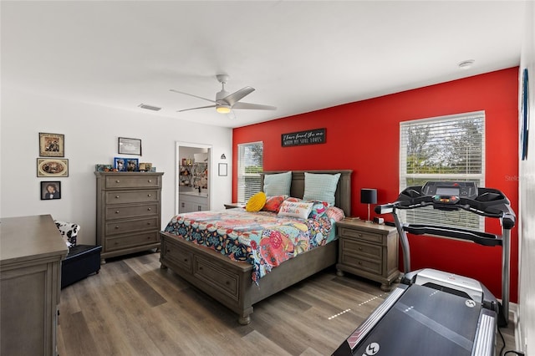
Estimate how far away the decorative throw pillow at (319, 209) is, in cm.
373.0
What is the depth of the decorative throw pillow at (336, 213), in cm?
386.3
